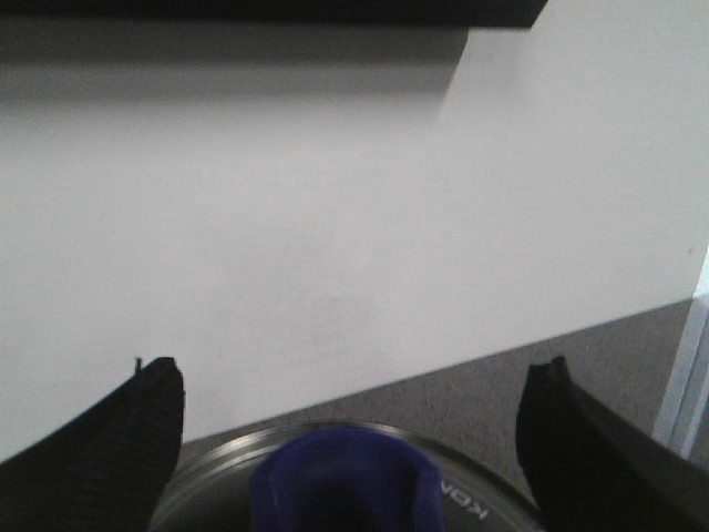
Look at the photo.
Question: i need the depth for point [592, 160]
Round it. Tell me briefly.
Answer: By my estimate, point [592, 160] is 51 cm from the camera.

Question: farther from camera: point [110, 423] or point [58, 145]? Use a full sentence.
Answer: From the camera's viewpoint, the farther of point [110, 423] and point [58, 145] is point [58, 145].

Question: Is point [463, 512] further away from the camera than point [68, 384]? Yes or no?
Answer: No.

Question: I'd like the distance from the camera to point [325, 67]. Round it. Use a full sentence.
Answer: From the viewpoint of this photo, point [325, 67] is 37 cm away.

